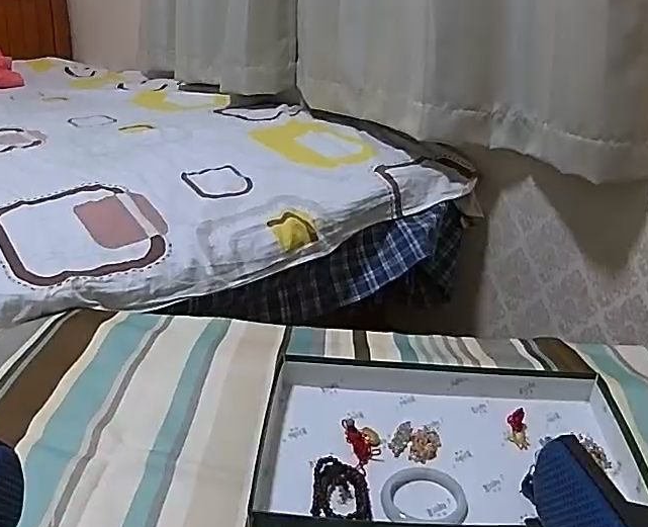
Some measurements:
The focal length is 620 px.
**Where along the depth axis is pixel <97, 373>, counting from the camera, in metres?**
0.596

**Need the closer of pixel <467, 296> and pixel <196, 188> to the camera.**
pixel <196, 188>

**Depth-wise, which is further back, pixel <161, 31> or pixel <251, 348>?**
pixel <161, 31>

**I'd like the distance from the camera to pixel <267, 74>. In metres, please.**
1.514

